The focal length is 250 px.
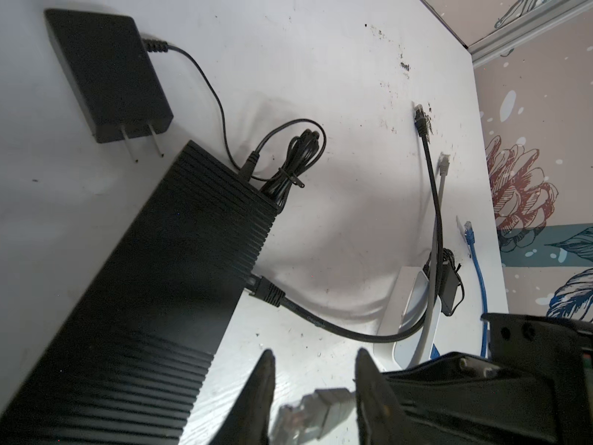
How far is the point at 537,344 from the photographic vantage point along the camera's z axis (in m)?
0.11

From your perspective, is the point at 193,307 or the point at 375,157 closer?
the point at 193,307

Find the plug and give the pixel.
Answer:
(314,408)

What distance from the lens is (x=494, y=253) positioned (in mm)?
508

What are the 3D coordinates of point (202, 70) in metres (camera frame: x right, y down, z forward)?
(-0.064, -0.098, 0.176)

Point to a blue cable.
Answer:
(476, 265)

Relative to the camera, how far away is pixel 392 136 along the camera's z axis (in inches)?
12.33

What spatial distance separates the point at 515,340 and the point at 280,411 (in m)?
0.12

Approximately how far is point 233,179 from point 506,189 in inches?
27.42

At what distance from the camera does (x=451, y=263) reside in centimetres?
32.6

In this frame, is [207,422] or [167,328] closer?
[167,328]

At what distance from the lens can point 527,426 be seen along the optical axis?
0.324ft

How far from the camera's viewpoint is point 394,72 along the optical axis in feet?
1.09

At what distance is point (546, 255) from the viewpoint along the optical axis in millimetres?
522

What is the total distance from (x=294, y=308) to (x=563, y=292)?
2.196 feet

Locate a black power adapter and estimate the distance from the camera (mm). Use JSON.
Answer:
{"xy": [107, 73], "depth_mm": 124}

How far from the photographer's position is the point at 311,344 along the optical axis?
0.21m

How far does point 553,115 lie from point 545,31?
0.17 m

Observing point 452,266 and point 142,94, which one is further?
point 452,266

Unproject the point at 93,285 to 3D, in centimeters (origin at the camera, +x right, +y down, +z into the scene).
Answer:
(-8.5, 2.5, 11.3)
